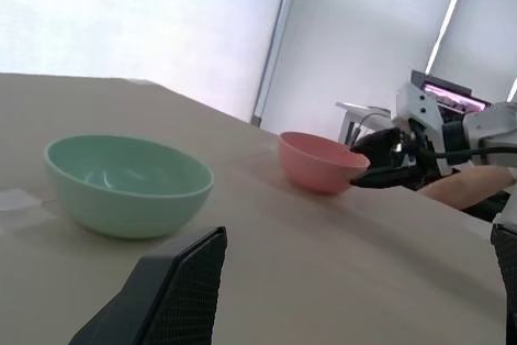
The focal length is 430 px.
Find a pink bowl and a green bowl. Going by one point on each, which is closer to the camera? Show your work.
Pink bowl: pixel (317, 163), depth ≈ 55.8 cm
Green bowl: pixel (128, 184), depth ≈ 42.9 cm
Depths: 42.9 < 55.8
Closer: green bowl
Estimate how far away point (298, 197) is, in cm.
56.3
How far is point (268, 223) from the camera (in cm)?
46.7
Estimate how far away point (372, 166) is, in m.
0.571
